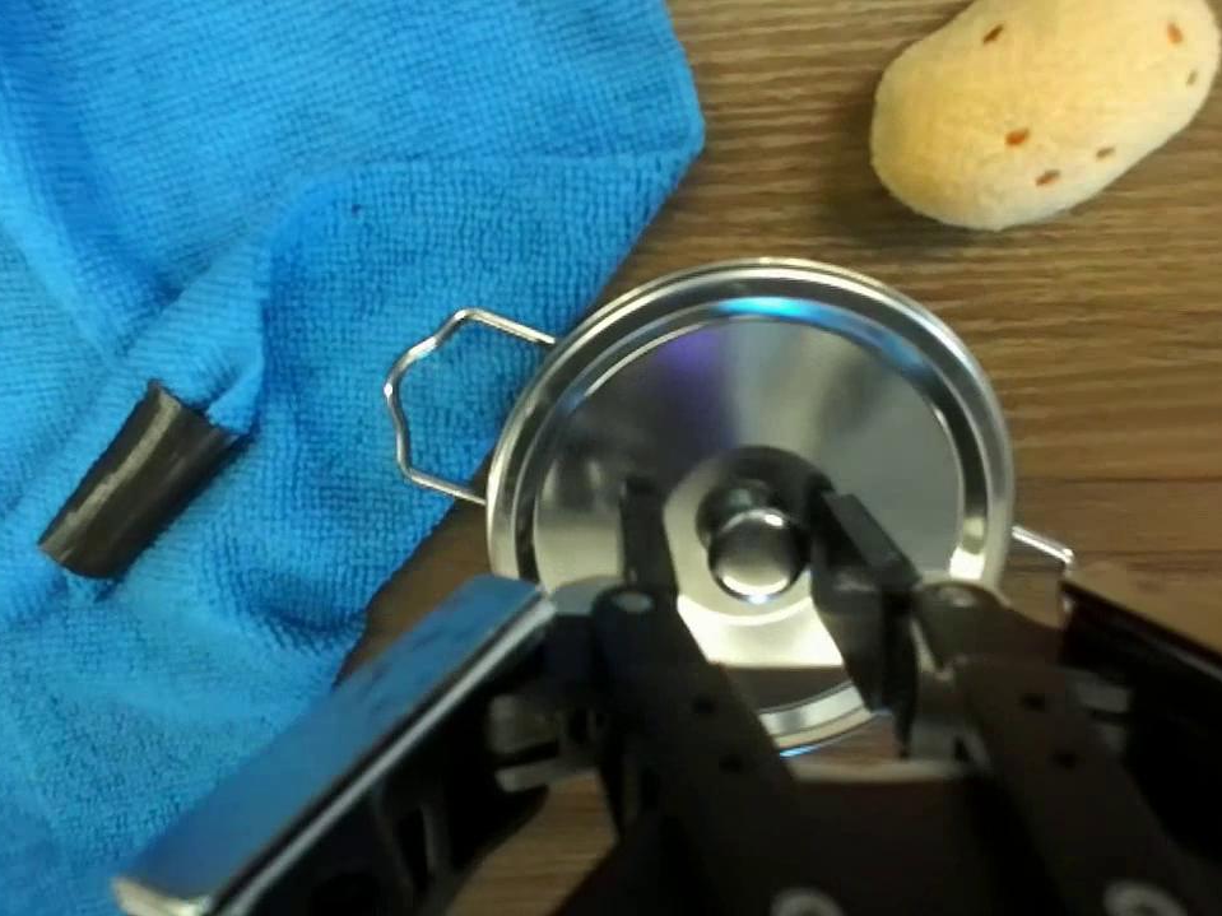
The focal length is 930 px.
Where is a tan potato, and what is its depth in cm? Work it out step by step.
Location: (1044, 116)
Endpoints: (872, 115), (1195, 115)
Span in the image = 1195 − 872 = 323 px
True span ≈ 5.4 cm
Distance = focal length × true span ÷ span in the image = 930 × 5.4 ÷ 323 = 15.5 cm
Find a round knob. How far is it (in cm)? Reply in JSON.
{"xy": [756, 556], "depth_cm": 17.0}
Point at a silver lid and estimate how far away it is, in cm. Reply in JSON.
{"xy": [864, 419], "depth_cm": 17.3}
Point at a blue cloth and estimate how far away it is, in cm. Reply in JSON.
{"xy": [98, 190], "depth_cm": 18.1}
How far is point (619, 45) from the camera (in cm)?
17.5
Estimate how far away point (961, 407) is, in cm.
17.2
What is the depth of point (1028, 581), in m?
0.22
